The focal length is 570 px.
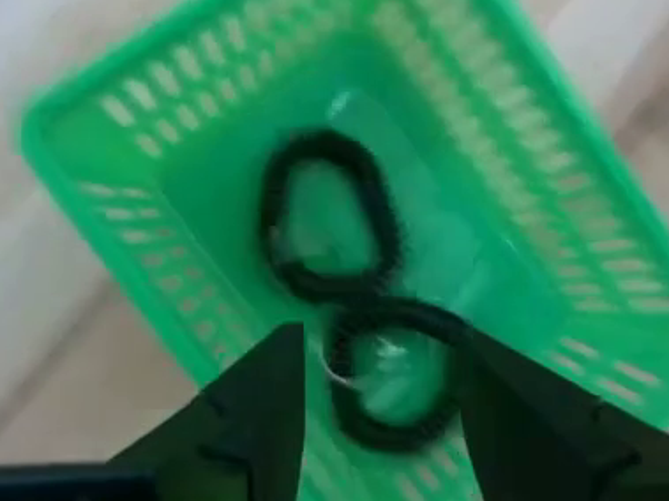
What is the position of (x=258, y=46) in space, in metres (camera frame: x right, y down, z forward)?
(-0.021, -0.057, 0.161)

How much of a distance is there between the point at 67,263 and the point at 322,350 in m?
0.08

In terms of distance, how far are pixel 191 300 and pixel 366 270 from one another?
0.06 m

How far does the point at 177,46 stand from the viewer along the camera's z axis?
0.14 metres

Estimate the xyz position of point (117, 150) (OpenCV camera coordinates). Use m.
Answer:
(-0.059, -0.027, 0.154)

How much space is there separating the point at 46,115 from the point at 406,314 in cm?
11.4

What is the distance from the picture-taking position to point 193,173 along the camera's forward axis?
18.0 cm

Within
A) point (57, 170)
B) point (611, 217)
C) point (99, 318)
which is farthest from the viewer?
point (99, 318)

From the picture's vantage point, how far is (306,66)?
18.4 centimetres

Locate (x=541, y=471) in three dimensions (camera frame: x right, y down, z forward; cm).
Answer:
(2.6, 2.8, 7.2)

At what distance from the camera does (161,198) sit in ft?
0.58

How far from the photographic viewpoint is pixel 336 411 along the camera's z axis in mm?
180

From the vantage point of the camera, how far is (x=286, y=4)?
152mm

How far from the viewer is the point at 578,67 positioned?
0.661 feet

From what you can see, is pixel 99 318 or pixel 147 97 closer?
pixel 147 97

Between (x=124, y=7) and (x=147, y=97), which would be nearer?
(x=147, y=97)

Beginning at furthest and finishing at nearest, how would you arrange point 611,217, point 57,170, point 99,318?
point 99,318, point 611,217, point 57,170

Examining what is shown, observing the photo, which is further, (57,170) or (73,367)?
(73,367)

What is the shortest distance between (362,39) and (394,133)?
32mm

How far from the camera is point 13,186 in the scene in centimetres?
17.7

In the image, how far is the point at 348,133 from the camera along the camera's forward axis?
0.19 m

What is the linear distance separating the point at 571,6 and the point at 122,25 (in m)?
0.15

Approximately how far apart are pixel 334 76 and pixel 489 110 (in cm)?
5.2
